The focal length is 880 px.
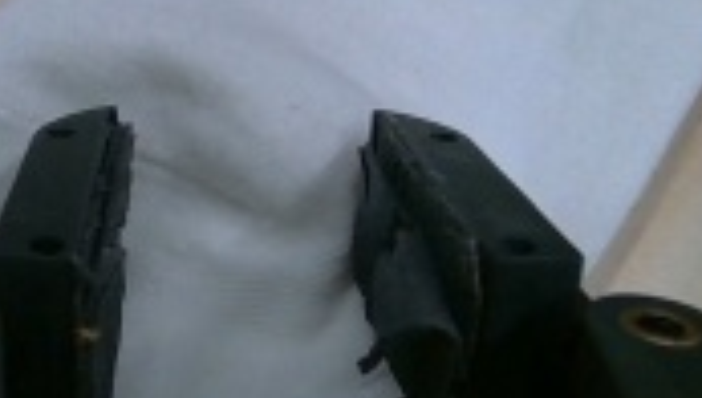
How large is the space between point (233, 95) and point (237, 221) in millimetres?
15

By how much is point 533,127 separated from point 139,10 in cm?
5.4

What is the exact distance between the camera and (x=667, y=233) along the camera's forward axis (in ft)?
0.451

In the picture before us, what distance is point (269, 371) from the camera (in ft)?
0.315

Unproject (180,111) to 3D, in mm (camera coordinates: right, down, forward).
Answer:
(-20, -10, 102)

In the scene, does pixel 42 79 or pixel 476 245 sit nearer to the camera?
pixel 476 245

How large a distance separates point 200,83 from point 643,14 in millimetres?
72

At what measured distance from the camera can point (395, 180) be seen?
0.096 metres

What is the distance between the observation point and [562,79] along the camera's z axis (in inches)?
5.08

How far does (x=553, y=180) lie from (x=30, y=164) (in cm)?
6.7

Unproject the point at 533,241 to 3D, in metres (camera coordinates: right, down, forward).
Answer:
(0.015, 0.003, 0.078)

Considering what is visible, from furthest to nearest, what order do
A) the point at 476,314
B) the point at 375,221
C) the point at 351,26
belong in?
1. the point at 351,26
2. the point at 375,221
3. the point at 476,314

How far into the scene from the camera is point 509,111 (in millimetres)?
123

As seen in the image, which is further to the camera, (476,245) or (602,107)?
(602,107)

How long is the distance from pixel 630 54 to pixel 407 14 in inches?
1.30

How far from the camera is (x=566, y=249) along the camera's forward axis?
3.06 inches

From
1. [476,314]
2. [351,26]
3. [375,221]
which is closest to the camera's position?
[476,314]

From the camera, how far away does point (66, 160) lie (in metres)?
0.083

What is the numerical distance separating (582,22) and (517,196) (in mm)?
60

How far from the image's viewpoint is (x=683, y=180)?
14.1cm

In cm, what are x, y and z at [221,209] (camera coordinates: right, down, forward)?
(-1.5, 0.1, 10.1)

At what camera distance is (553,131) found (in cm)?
12.3

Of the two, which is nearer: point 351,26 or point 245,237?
point 245,237
